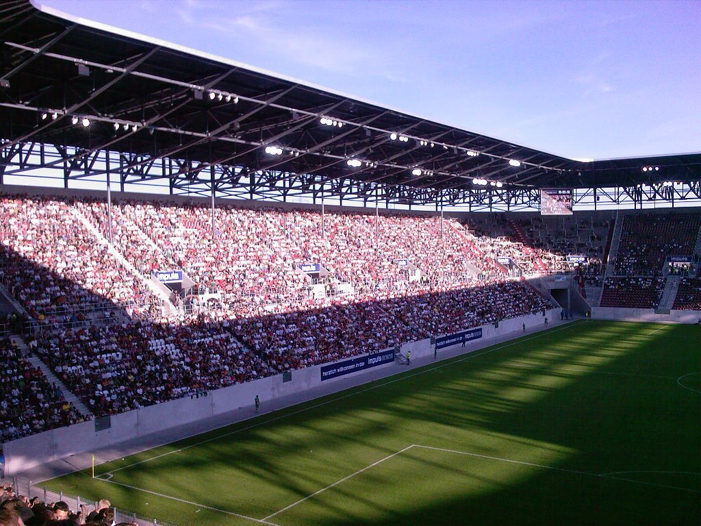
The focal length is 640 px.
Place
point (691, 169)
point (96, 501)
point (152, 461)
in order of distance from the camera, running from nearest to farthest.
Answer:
point (96, 501) < point (152, 461) < point (691, 169)

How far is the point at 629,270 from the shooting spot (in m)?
64.3

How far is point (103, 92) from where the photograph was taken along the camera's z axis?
2628 centimetres

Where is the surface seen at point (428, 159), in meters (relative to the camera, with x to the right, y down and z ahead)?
(5.73, -7.60, 47.00)

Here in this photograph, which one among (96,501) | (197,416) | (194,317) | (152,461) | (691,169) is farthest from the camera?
(691,169)

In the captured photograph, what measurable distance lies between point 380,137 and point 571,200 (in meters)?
30.3

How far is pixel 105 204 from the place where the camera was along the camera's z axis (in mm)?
38906

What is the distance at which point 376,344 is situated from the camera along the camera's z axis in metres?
39.0

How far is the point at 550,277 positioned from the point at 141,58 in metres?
49.4

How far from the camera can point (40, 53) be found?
2105cm

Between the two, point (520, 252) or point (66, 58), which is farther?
point (520, 252)

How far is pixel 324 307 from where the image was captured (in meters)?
40.4

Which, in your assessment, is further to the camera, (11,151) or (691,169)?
(691,169)

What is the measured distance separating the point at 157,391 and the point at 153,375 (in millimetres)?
941

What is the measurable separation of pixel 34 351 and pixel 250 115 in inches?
592

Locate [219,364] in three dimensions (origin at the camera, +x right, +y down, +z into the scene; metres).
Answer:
(-6.20, 4.77, 30.12)

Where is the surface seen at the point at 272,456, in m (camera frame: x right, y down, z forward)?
(-2.72, 6.71, 22.12)

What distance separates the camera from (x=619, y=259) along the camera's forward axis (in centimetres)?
6594

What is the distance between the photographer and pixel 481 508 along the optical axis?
17172 millimetres

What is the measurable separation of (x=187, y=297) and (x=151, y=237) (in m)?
5.89

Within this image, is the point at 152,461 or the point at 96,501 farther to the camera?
the point at 152,461

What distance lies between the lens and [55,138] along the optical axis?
34250mm

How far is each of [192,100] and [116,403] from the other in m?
13.6
